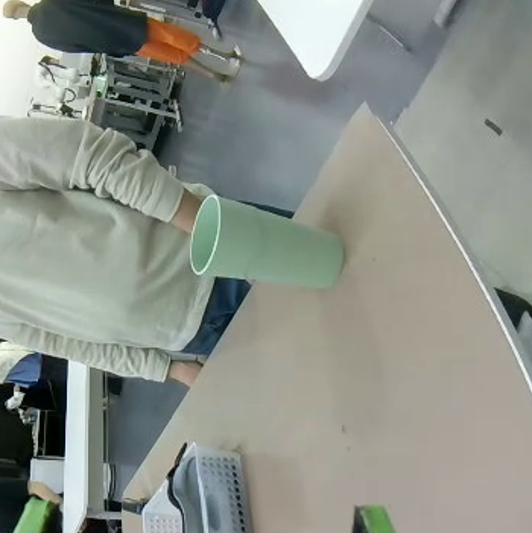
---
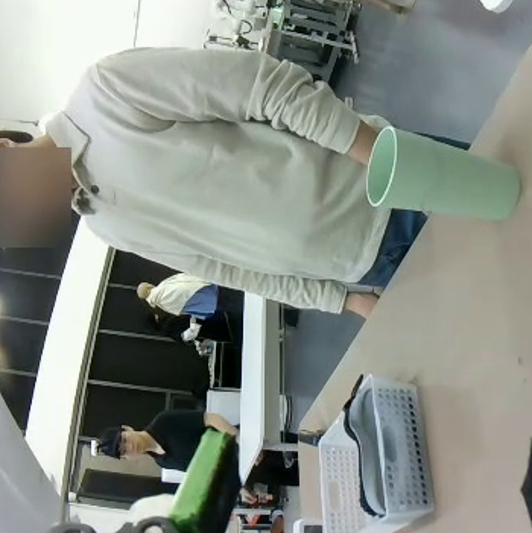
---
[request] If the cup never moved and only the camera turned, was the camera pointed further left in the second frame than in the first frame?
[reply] yes
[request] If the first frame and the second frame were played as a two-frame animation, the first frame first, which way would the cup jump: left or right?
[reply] right
